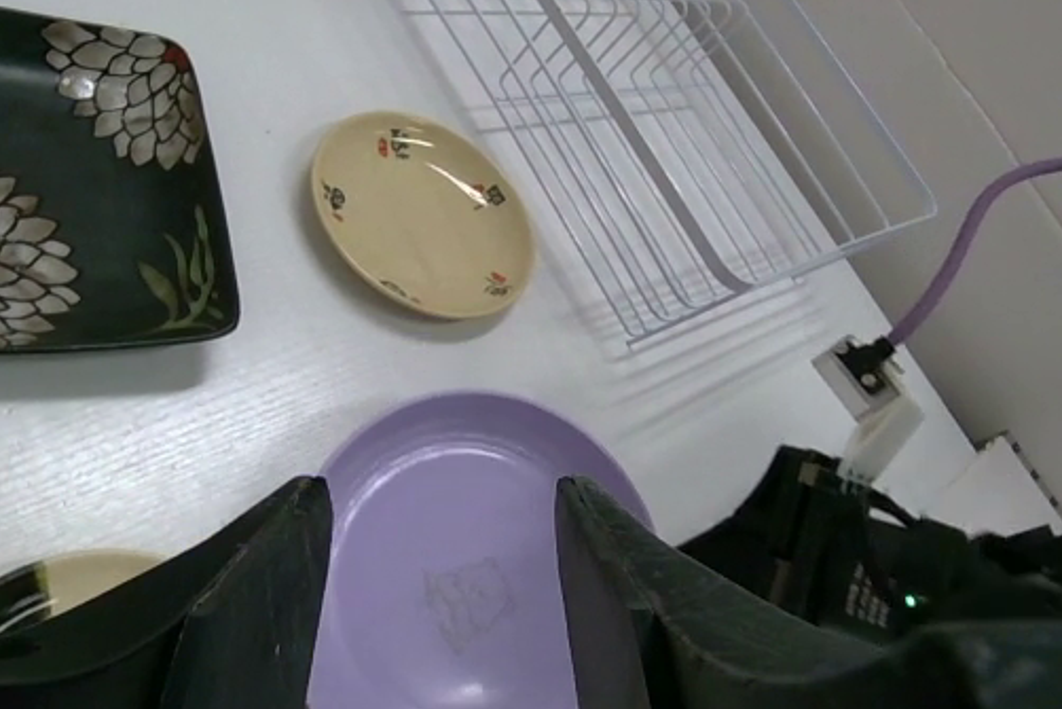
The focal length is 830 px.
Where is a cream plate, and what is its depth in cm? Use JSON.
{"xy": [419, 212], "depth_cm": 51.8}
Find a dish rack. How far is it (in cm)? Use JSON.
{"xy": [703, 180], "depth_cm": 71.1}
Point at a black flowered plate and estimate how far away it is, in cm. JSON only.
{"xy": [3, 170], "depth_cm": 38.7}
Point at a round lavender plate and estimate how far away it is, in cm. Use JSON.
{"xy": [445, 695], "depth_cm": 39.3}
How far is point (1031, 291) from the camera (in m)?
0.724
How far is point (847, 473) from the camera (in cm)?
37.3
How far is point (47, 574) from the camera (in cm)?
32.5
